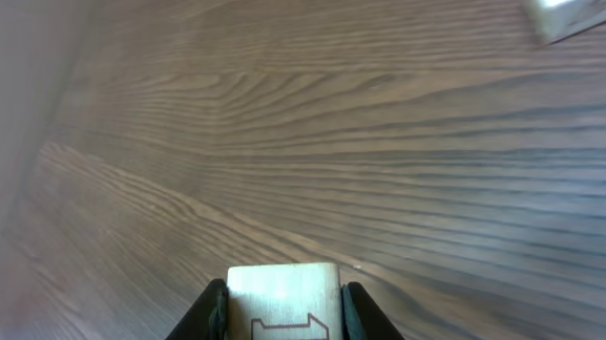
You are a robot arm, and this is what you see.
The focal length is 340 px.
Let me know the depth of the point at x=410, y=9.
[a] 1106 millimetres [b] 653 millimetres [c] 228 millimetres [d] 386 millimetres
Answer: [c] 228 millimetres
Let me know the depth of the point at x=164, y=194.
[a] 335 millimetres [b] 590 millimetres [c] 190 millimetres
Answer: [a] 335 millimetres
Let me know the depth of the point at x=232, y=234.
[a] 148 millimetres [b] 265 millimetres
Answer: [b] 265 millimetres
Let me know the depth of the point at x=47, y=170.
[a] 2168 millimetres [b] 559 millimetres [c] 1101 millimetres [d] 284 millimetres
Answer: [b] 559 millimetres
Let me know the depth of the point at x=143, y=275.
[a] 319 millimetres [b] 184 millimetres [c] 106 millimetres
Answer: [a] 319 millimetres
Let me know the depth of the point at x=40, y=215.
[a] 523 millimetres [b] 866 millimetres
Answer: [a] 523 millimetres
